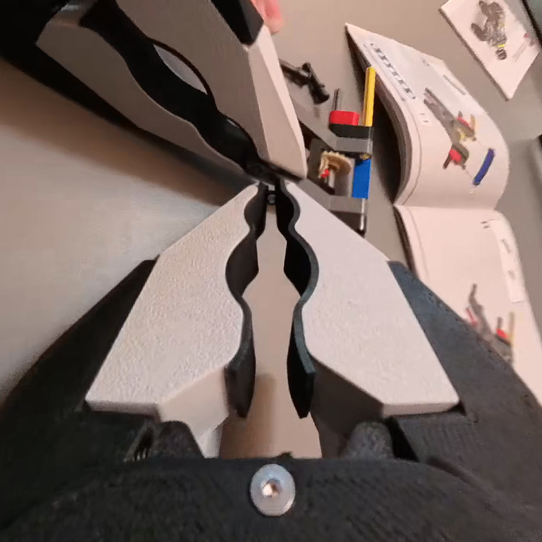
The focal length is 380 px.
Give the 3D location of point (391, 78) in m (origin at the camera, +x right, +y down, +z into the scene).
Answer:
(0.074, -0.120, 0.221)

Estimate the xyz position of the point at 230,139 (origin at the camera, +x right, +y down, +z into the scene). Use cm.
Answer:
(-1.6, -5.3, 14.6)

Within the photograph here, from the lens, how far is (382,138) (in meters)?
0.229

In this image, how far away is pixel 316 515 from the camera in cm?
5.2

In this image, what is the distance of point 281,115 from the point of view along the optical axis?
0.128 metres

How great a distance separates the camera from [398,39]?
26.6 cm

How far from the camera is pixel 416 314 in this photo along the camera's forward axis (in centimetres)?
8.2

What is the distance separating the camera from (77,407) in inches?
2.62

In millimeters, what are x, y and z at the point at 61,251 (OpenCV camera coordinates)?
(-70, -8, 129)

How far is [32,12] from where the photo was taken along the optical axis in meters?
0.108

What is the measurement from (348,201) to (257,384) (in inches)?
3.53

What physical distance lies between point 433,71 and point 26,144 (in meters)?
0.264

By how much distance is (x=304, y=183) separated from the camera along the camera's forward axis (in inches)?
6.52

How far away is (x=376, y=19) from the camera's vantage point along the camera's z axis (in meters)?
0.257
